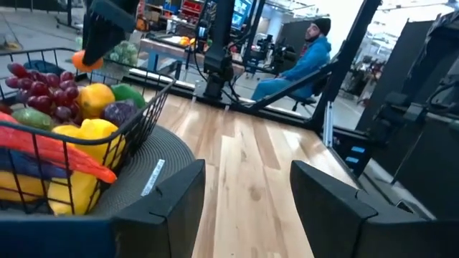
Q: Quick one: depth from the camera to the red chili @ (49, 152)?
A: About 206 millimeters.
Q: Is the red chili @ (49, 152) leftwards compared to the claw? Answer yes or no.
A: Yes.
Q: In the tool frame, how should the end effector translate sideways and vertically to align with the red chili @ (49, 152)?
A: Left 173 millimeters; down 33 millimeters.
